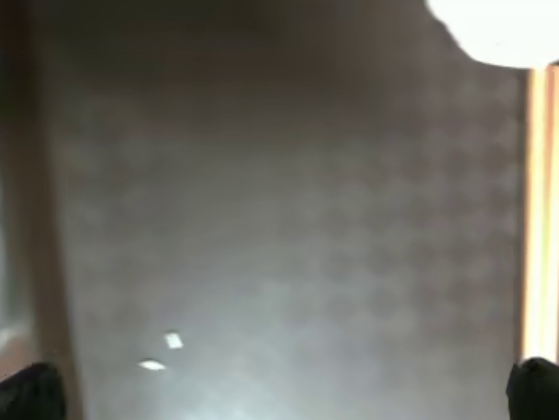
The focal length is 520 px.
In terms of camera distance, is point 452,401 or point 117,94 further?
point 452,401

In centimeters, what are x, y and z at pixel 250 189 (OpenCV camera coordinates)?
(-1.1, -0.8, 19.5)

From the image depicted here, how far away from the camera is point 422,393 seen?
0.22 meters

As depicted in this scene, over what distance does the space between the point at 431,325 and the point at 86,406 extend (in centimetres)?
13.9

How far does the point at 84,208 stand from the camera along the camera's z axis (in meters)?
0.18

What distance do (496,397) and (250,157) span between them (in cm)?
15.0

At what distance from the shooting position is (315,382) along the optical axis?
8.17 inches

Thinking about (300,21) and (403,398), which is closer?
(300,21)

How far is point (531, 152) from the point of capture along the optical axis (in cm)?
21.5

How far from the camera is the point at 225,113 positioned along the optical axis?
0.626ft

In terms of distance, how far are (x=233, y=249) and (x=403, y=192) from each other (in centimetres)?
7.1

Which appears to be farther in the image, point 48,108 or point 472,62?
point 472,62

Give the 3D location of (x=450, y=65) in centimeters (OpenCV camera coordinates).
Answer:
(6.9, -5.8, 20.5)

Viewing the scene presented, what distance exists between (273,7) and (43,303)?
137 mm

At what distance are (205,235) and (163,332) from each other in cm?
4.0

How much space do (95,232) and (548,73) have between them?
193 mm

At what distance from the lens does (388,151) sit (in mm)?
204

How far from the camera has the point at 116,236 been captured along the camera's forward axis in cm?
18.8

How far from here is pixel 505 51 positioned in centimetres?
20.7

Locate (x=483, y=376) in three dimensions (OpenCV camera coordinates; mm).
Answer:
(88, 72, 221)

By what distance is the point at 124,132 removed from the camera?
18.5cm
